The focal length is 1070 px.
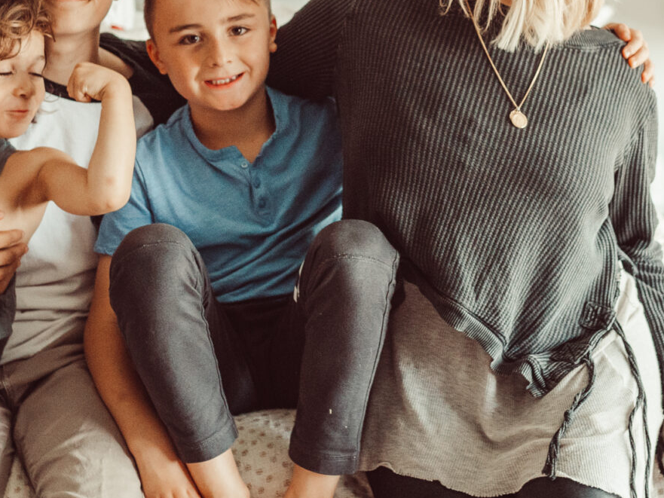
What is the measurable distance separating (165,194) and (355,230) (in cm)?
28

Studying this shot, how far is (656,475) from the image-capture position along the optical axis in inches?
47.7

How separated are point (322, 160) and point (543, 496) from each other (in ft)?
1.60

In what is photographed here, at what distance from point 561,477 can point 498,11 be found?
1.62 ft

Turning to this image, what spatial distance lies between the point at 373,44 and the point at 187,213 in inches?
11.7

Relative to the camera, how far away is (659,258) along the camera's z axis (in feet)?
4.25

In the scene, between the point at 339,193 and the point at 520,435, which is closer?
the point at 520,435

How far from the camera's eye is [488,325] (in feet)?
3.74

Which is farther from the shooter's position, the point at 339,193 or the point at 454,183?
the point at 339,193

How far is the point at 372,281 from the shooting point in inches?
42.6

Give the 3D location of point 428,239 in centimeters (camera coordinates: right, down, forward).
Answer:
(10, -1, 116)

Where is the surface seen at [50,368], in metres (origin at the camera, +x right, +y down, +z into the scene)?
(-0.32, 0.13, 1.20)

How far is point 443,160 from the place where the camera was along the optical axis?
1158 millimetres

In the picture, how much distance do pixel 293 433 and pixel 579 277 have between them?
349mm

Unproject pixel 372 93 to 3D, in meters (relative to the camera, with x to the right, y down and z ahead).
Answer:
(0.04, -0.17, 1.19)

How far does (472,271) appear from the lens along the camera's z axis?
1149 mm

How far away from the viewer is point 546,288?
1.16 m

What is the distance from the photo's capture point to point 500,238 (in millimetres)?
1150

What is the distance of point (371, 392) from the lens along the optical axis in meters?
1.16

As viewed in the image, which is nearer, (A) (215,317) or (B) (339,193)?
(A) (215,317)

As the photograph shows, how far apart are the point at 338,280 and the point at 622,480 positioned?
13.1 inches
